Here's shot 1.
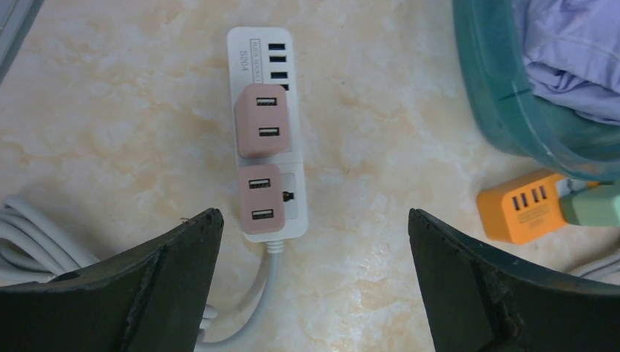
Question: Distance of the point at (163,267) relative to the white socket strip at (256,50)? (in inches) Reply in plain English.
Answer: My estimate is 7.4 inches.

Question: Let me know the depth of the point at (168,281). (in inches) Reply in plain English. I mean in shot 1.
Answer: The camera is 3.8 inches from the point at (168,281).

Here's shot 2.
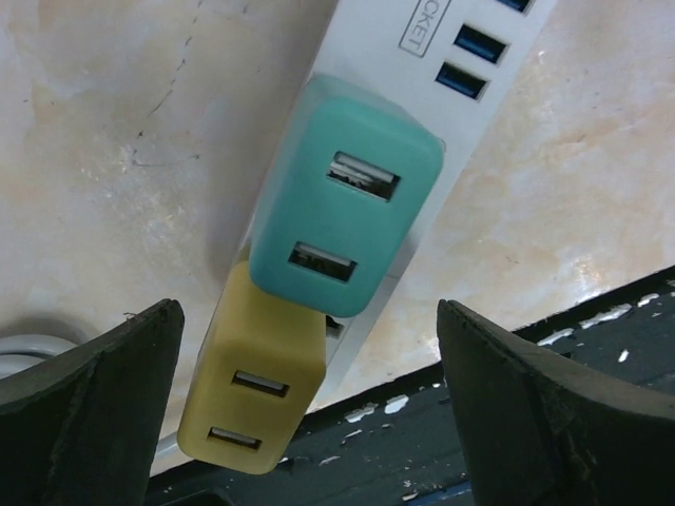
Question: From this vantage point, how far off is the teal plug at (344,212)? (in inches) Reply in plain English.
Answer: Approximately 3.2 inches.

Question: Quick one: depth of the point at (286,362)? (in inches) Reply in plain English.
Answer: 3.7 inches.

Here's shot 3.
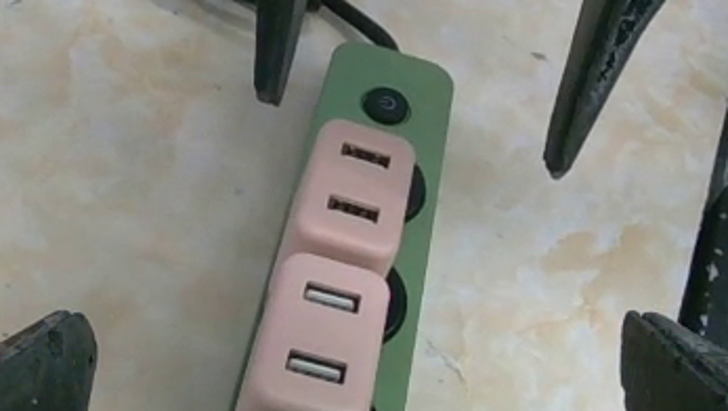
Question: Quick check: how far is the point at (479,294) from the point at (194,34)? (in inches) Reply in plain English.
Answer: Around 5.9 inches.

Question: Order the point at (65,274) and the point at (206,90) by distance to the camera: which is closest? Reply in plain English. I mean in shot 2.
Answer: The point at (206,90) is closest.

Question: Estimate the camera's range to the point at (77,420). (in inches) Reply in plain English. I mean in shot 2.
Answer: 3.2 inches or so.

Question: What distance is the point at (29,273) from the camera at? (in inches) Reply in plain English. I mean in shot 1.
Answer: It's roughly 8.2 inches from the lens.

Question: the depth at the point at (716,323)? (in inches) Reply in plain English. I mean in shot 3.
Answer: It's roughly 12.7 inches from the lens.

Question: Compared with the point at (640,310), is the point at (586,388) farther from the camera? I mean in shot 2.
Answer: No.

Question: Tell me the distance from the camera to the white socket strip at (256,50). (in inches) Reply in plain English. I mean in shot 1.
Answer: It's 9.3 inches away.

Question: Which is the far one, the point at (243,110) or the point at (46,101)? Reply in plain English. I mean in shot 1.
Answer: The point at (46,101) is further away.

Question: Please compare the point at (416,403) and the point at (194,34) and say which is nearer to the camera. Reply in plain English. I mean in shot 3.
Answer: The point at (416,403) sits closer.

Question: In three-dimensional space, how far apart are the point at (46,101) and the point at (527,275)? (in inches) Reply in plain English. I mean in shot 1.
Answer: Looks like 12.0 inches.

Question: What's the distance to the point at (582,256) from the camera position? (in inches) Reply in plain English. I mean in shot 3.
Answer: It's 13.0 inches away.

